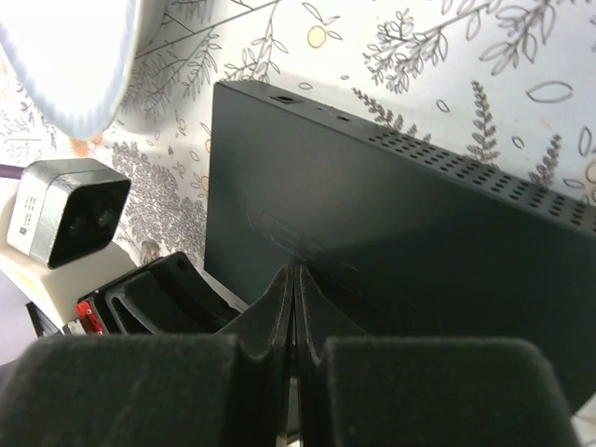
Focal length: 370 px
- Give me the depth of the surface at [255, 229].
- 16.0 cm.
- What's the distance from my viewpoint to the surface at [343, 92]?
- 14.1 cm.
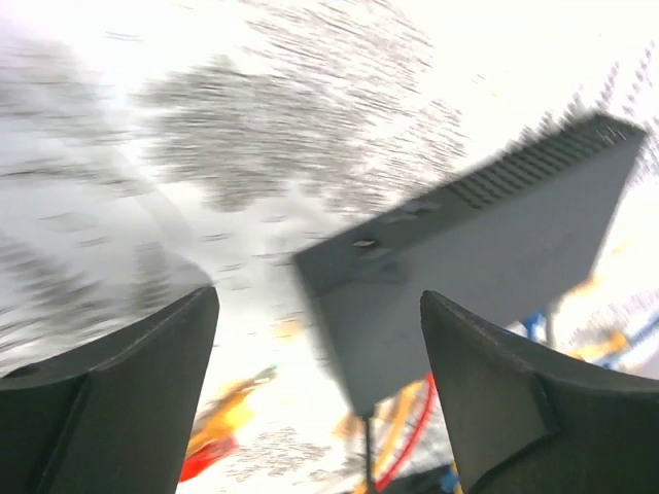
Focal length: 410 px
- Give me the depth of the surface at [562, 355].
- 8.7 cm.
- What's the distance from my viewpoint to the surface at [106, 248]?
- 12.4 cm.
